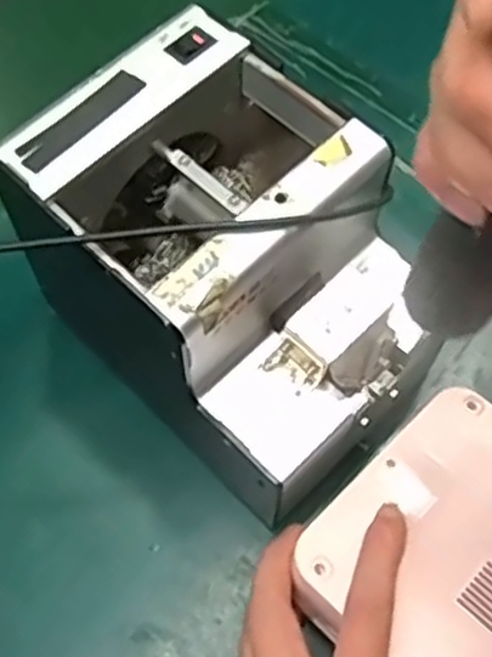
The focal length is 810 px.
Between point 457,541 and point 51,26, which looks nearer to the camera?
point 457,541

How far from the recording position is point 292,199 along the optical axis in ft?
1.072

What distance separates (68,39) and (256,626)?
0.503 m

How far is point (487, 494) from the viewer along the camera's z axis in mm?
373

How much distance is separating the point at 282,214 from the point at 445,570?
0.166 m

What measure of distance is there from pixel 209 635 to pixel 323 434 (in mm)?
114

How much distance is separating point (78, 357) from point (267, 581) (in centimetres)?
17.8

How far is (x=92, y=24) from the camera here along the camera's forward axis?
2.144 ft

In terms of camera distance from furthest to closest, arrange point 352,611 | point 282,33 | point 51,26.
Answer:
point 51,26 > point 282,33 > point 352,611

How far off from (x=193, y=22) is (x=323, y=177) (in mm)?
104

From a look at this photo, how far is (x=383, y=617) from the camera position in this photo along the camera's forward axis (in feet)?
1.073

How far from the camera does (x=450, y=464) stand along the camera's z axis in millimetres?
379

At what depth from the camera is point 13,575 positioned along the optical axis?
405mm

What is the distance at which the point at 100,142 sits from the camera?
0.344 meters

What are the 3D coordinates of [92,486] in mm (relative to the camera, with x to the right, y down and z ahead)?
(-80, 82, 424)

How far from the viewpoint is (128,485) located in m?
0.425

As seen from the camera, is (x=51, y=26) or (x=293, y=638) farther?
(x=51, y=26)

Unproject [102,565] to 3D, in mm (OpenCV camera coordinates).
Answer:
(-72, 118, 408)

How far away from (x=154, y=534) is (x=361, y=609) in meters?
0.126

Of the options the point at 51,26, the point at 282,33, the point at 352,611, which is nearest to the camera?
the point at 352,611

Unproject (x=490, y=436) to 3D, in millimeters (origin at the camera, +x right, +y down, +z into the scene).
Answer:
(114, 50, 389)

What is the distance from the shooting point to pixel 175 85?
35.5cm
